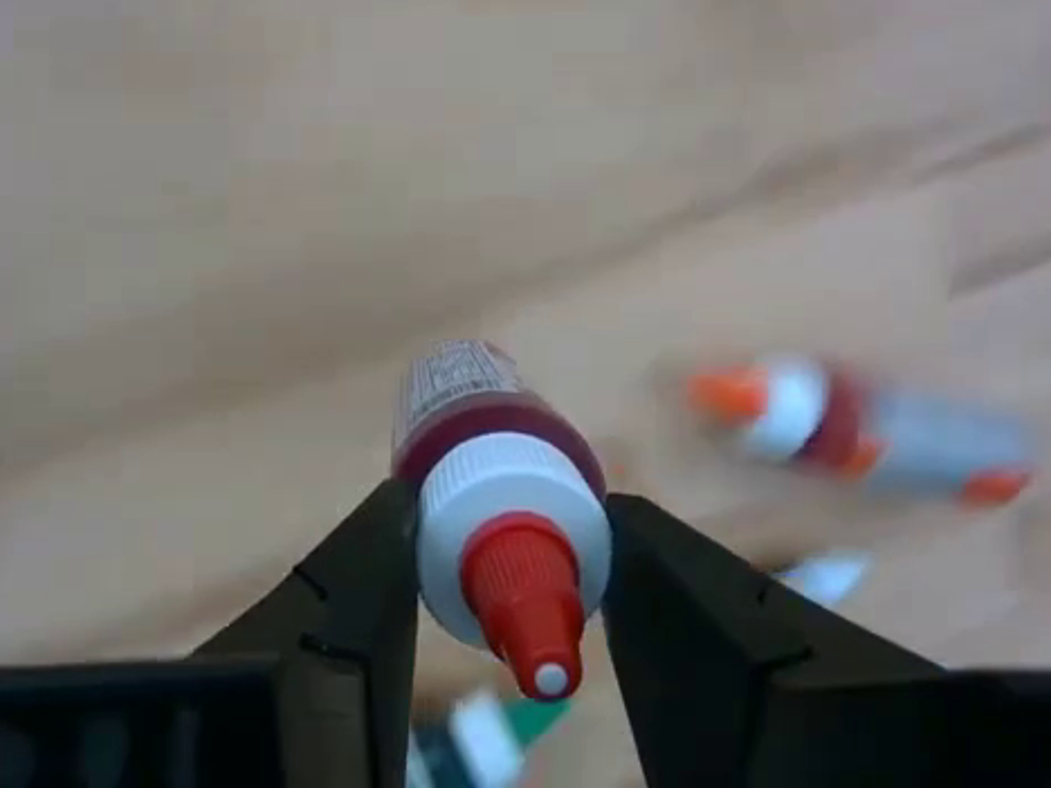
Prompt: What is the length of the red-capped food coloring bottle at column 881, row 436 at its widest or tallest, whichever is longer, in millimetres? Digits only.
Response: 119

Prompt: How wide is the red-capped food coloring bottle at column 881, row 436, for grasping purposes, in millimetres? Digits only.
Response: 32

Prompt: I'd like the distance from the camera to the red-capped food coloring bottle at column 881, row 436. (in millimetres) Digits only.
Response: 223

